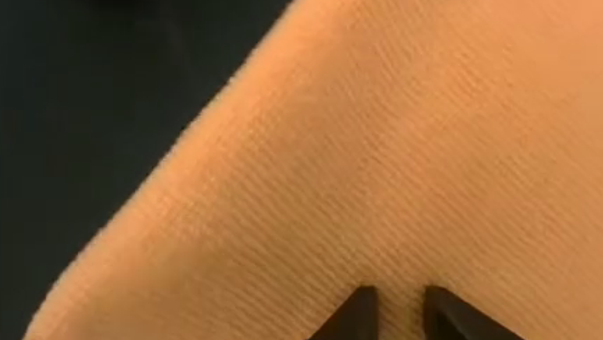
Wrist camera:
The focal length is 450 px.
How far must the arm move sideways so the gripper is aligned with the orange towel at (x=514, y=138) in inches? Reply in plain English.
Answer:
From here, 1.1 inches to the right.
Find the depth of the orange towel. (Unit: inches) Reply in plain English.
Answer:
Somewhere near 4.4 inches.
In the gripper's frame of reference, is the orange towel up or down from the jaws' axis, and how much in inches? Reply in plain English.
Answer:
1.5 inches up in the tool frame.
